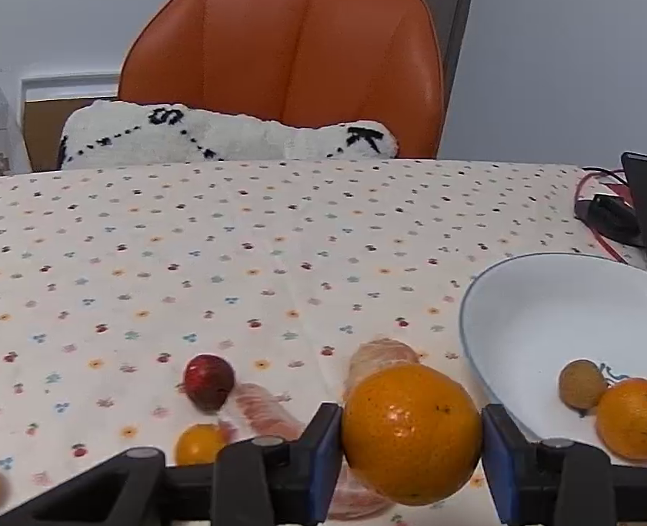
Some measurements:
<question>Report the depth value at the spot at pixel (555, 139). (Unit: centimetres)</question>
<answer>Around 138.6 cm</answer>
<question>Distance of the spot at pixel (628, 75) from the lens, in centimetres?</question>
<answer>Around 111.7 cm</answer>
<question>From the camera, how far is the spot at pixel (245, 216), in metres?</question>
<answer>Around 0.442 m</answer>
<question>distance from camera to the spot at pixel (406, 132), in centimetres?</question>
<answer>Around 75.0 cm</answer>
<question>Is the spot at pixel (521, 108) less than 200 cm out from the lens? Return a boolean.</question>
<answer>True</answer>
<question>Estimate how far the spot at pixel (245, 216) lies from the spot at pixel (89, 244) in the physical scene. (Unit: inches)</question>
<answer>Around 4.9 in</answer>
